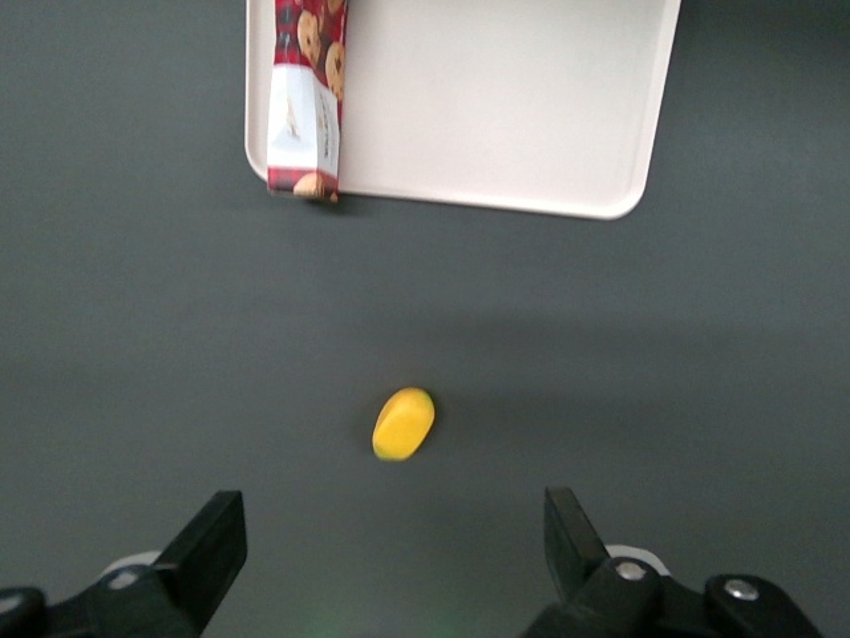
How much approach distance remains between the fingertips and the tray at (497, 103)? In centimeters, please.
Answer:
Approx. 35.1 centimeters.
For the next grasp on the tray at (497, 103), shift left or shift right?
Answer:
Easy: right.
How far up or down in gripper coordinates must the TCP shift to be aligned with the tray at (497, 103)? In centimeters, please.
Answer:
Shift 20.4 centimeters up.
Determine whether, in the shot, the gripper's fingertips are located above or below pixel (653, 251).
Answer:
The gripper's fingertips appear below pixel (653, 251) in the shot.
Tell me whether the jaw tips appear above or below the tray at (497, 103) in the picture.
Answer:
In the picture, the jaw tips are below the tray at (497, 103).
